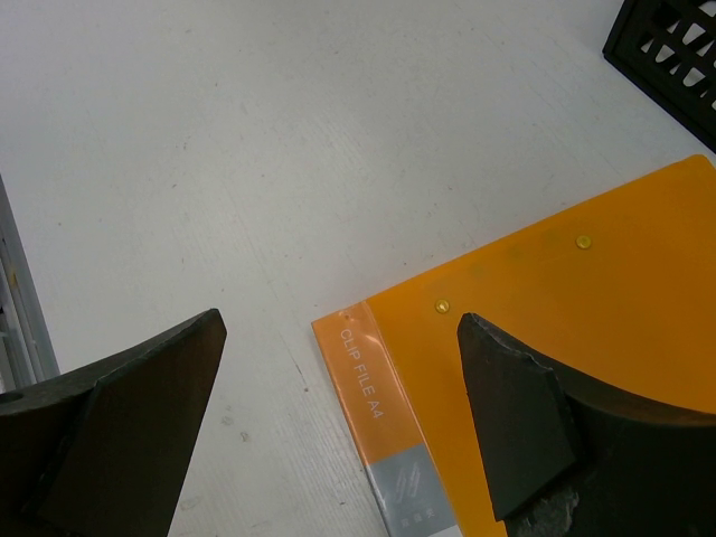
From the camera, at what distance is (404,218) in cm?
28.2

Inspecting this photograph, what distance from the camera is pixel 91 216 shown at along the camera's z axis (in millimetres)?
338

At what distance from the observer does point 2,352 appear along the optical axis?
12.69 inches

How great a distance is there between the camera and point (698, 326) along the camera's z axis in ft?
0.74

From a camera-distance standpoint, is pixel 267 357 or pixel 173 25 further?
pixel 173 25

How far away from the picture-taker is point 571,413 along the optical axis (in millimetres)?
74

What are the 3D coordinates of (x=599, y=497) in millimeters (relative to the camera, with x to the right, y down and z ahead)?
(37, 34, 66)

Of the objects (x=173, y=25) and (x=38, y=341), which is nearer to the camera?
(x=38, y=341)

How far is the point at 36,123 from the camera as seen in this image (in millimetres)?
377

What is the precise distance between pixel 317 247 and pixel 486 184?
116mm

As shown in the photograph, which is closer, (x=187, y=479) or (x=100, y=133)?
(x=187, y=479)

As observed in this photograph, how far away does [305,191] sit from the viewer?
0.30 metres

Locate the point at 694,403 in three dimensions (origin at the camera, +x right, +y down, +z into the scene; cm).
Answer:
(16.8, 6.4, 21.6)

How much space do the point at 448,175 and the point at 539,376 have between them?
0.695ft

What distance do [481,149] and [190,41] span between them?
26.0cm

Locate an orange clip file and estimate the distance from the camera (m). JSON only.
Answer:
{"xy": [536, 335], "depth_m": 0.238}

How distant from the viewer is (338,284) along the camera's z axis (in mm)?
281

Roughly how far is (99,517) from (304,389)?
0.622 feet
